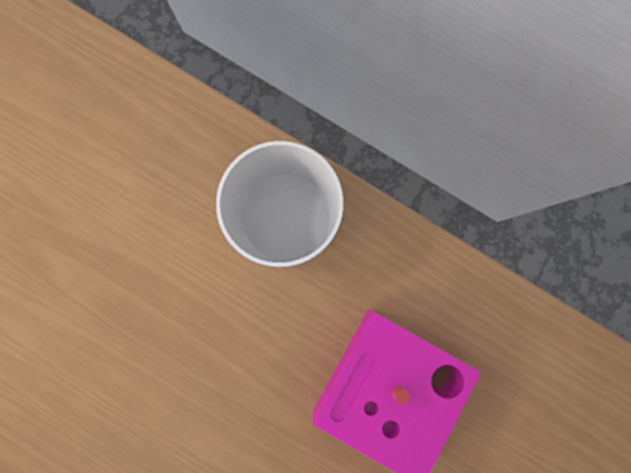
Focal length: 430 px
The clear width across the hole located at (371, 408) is 0.5 inches.
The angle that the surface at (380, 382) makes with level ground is 0°.
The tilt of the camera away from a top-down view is 6°.
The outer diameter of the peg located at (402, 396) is 0.5 inches.
